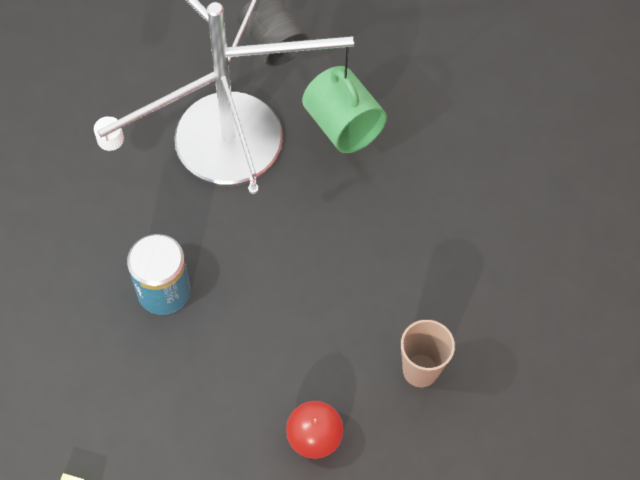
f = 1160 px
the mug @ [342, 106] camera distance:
1.59 meters
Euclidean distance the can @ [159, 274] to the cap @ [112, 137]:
0.19 meters
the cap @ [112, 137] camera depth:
1.54 meters
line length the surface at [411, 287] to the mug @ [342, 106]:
0.27 meters
